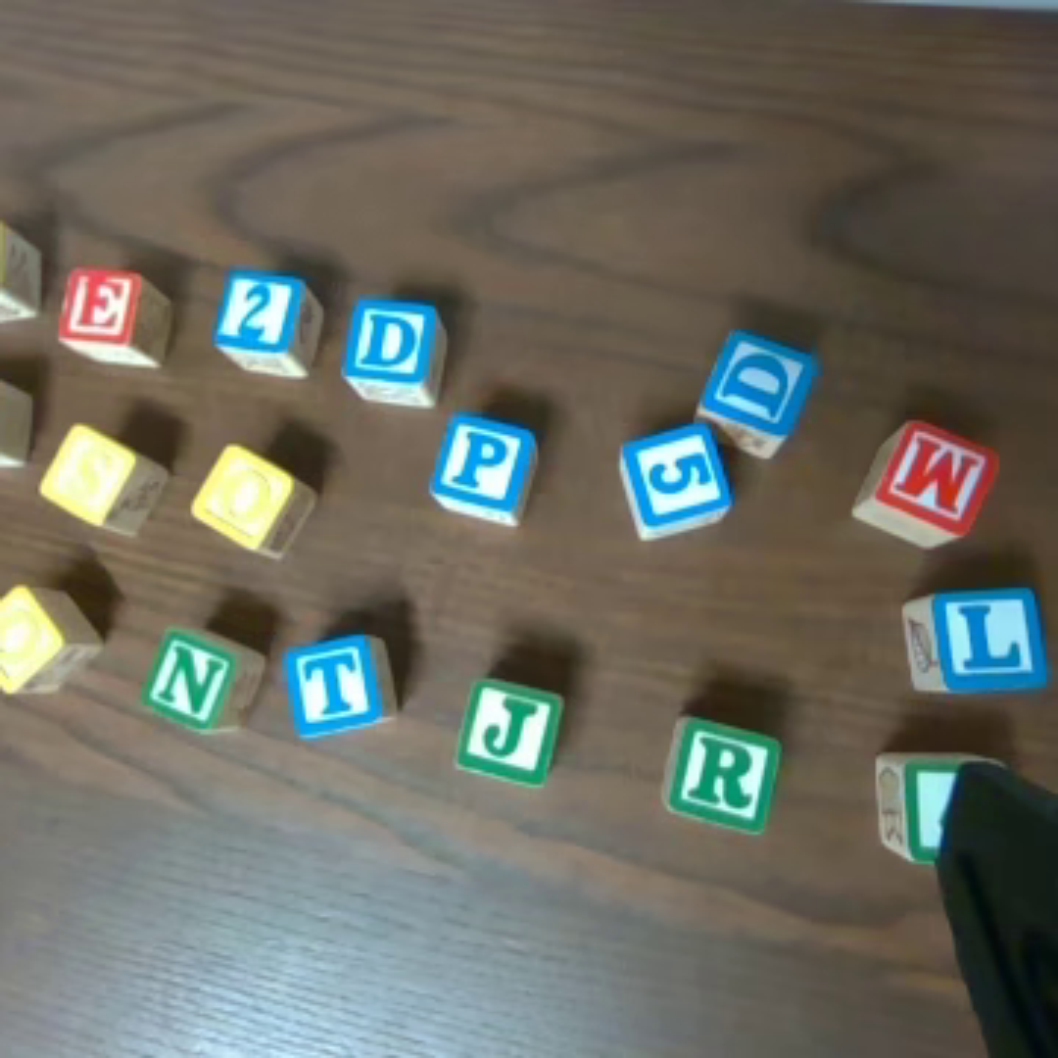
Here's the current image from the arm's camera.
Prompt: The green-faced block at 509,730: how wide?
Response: Roughly 3.0 centimeters.

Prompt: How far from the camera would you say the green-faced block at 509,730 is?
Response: Around 31.2 centimeters.

